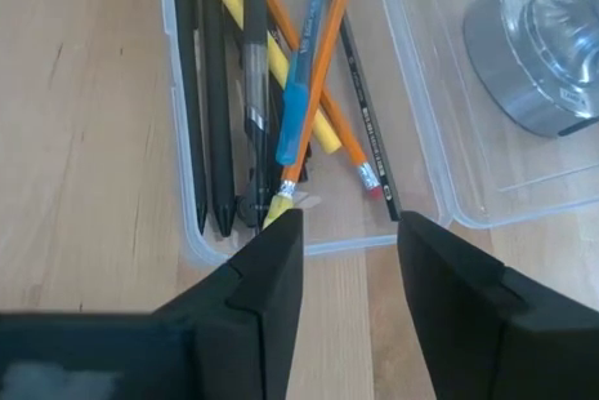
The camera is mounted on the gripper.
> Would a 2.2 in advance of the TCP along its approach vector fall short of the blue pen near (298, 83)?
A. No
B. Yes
B
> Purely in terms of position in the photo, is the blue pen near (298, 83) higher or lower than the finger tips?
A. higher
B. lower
A
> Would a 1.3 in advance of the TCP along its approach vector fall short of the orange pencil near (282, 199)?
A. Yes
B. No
A
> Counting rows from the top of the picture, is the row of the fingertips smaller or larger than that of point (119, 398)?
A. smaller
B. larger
A
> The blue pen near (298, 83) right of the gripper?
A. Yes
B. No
B
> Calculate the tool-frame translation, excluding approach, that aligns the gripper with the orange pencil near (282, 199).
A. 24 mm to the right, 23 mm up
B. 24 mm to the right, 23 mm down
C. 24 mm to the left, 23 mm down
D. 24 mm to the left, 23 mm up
C
